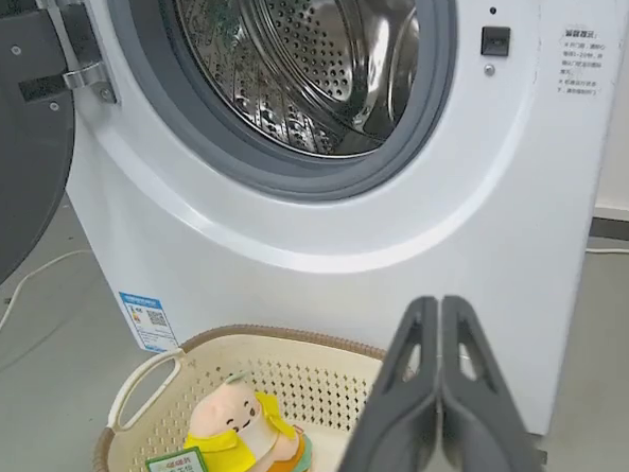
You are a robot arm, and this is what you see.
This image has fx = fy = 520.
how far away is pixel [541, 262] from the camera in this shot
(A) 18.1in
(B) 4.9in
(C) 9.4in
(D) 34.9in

(A)

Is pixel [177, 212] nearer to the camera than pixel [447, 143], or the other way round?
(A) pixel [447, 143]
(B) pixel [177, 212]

(A)

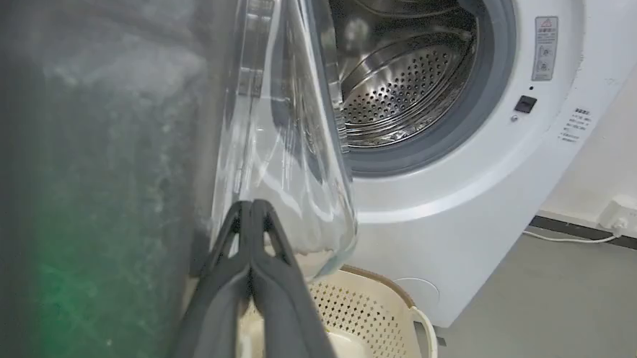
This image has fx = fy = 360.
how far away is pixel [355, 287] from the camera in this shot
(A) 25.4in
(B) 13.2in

(A)

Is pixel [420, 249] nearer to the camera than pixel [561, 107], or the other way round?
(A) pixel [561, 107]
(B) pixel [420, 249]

(A)

